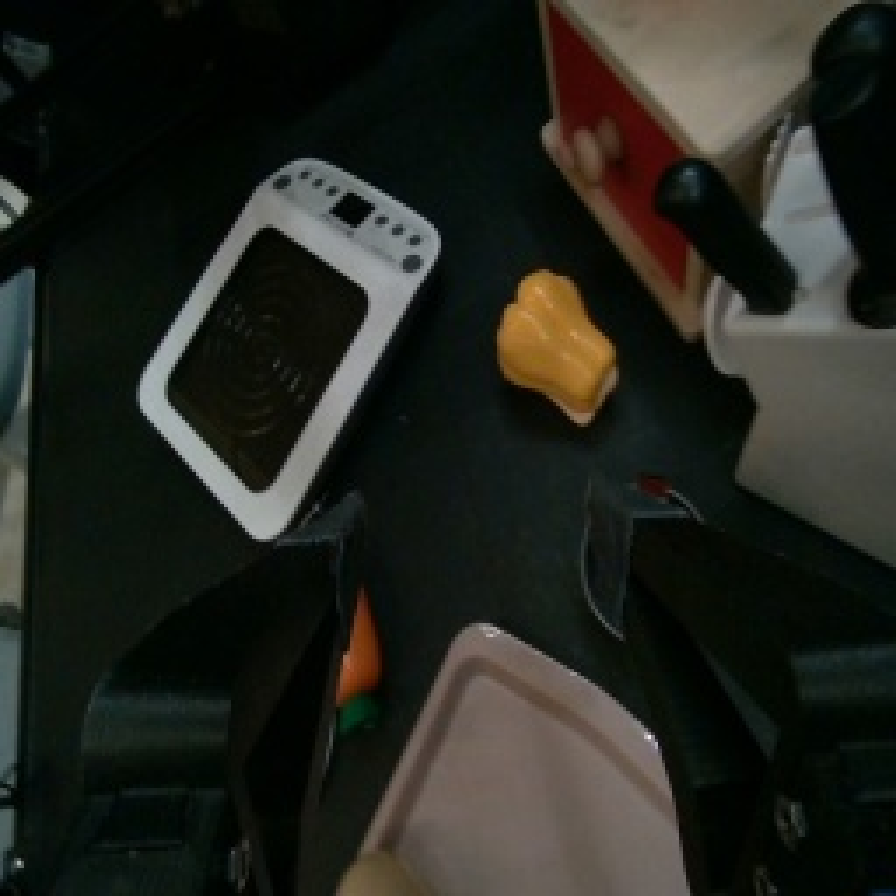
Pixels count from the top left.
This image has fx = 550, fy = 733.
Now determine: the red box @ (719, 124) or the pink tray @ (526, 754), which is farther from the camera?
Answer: the pink tray
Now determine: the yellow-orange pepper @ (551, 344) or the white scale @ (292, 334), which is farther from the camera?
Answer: the white scale
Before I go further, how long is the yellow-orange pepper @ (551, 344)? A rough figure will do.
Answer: 7cm
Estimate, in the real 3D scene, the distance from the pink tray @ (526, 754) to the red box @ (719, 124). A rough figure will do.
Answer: 22cm
